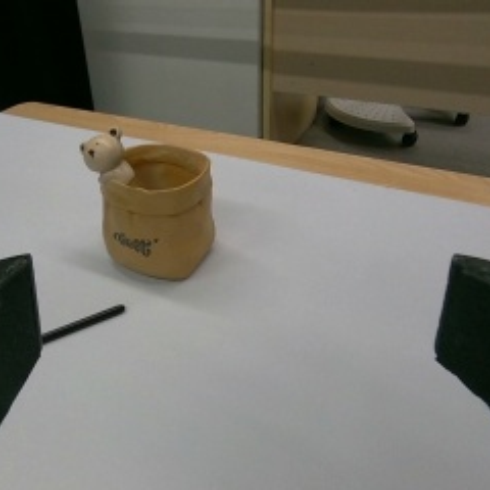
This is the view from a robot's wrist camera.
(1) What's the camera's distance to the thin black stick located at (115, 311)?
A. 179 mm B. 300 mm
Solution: B
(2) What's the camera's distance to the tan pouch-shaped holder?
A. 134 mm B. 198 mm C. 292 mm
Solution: C
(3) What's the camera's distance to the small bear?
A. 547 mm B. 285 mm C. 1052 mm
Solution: B
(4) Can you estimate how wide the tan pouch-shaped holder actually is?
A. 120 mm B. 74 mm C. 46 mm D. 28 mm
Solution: B
